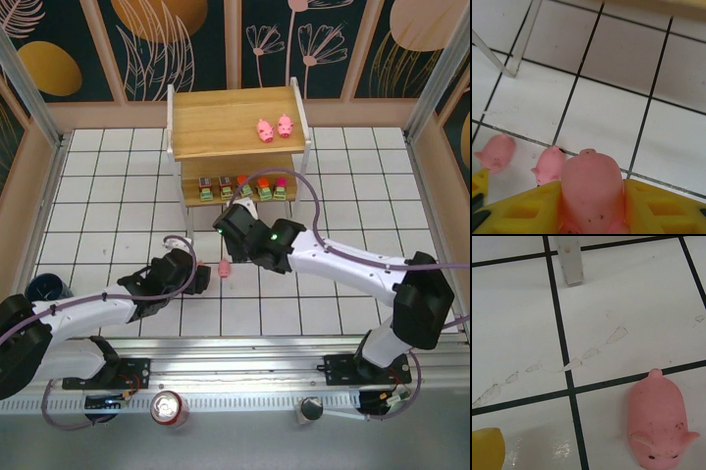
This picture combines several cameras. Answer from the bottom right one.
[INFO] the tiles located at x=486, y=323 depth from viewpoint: 6 inches
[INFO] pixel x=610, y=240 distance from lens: 7 inches
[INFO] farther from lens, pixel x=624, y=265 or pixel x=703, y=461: pixel x=624, y=265
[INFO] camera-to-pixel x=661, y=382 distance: 5 inches
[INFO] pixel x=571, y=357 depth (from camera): 6 inches
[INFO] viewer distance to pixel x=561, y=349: 6 inches
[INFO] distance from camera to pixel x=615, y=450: 5 inches
